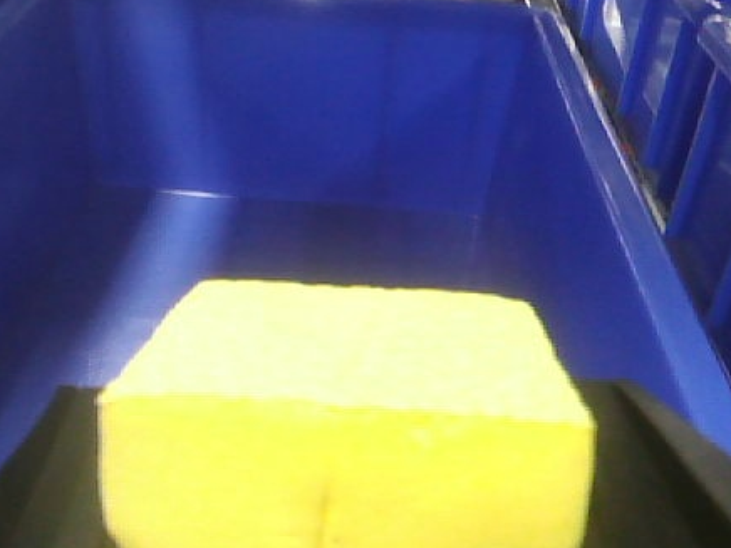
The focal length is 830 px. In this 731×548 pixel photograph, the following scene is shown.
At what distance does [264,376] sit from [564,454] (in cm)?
2.9

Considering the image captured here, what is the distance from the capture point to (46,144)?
1.781 ft

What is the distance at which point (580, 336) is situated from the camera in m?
0.400

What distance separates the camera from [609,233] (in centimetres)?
36.6

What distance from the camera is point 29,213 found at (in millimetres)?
524

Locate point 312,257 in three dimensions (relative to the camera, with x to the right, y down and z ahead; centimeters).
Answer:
(-3.8, -1.2, 59.8)

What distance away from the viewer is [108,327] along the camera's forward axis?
519 millimetres

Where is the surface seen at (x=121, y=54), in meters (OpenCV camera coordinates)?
(-0.176, -0.159, 0.587)

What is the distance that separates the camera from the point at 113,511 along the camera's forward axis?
82 millimetres

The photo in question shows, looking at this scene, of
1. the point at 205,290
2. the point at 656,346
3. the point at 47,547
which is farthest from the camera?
the point at 656,346

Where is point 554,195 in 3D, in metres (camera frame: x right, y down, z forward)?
(0.105, -0.044, 0.464)

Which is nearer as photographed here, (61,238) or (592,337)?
(592,337)

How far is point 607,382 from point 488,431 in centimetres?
3.5

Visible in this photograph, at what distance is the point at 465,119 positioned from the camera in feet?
2.018

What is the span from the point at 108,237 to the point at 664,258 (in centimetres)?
40.0

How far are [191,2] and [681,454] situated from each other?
1.787 ft

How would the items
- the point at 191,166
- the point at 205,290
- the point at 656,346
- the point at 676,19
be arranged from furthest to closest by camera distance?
the point at 676,19
the point at 191,166
the point at 656,346
the point at 205,290

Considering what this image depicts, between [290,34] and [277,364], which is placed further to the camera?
[290,34]

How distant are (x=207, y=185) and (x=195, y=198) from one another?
0.014m

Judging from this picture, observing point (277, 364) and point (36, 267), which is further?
point (36, 267)

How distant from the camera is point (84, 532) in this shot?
8.2 centimetres

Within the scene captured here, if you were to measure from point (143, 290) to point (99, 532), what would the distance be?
1.595 feet

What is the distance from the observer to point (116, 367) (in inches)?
19.39
